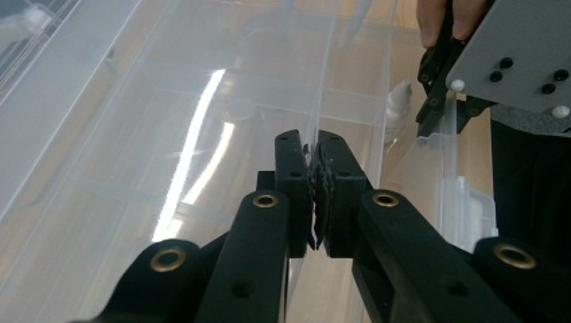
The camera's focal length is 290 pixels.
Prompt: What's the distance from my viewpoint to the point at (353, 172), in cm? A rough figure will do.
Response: Looks like 9 cm.

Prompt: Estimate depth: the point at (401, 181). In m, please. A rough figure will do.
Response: 0.30 m or so.

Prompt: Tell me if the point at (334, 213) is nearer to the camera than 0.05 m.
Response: nope

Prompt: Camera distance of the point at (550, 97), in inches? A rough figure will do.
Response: It's 6 in away.

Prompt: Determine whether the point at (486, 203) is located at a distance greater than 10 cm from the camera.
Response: yep

